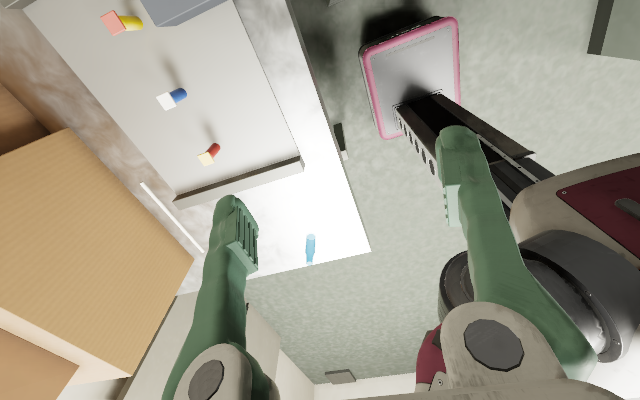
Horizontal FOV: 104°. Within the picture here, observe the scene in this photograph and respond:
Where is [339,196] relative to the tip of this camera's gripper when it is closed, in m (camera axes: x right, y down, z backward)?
(0.041, -0.001, -0.508)

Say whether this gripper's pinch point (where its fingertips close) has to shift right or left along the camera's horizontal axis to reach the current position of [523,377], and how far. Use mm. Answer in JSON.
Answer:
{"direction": "right", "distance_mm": 26}

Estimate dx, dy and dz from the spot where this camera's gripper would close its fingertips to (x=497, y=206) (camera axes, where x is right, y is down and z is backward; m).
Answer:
(0.045, 0.010, 0.059)

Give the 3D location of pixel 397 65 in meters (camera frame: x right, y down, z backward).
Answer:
(0.329, -0.571, -1.070)

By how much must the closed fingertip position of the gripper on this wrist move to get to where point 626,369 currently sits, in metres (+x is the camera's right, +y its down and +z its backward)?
(0.256, 0.154, -0.083)

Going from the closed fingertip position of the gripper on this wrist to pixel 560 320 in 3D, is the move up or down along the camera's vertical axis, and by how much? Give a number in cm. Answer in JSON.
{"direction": "down", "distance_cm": 3.1}

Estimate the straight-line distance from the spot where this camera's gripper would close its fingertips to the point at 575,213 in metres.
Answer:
0.310

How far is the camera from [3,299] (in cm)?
39.0

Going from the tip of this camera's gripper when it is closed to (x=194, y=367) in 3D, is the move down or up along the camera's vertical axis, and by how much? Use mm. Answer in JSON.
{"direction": "down", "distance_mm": 51}

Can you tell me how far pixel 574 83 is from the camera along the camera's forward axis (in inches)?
52.00

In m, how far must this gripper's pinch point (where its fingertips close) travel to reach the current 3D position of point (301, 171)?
0.434

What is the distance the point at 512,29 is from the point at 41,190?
1781 mm

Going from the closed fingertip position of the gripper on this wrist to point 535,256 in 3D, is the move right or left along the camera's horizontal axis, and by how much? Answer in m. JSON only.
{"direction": "right", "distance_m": 0.203}

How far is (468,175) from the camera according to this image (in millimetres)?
90

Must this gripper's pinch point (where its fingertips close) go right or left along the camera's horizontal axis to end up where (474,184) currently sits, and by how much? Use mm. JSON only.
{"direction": "right", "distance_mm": 44}

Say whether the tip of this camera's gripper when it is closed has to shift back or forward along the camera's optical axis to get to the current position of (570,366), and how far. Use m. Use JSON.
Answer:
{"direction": "back", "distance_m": 0.090}

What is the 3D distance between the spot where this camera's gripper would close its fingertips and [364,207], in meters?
1.713

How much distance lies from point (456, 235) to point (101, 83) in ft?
7.068

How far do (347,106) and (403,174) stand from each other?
585 mm

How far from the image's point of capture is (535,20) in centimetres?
116.8
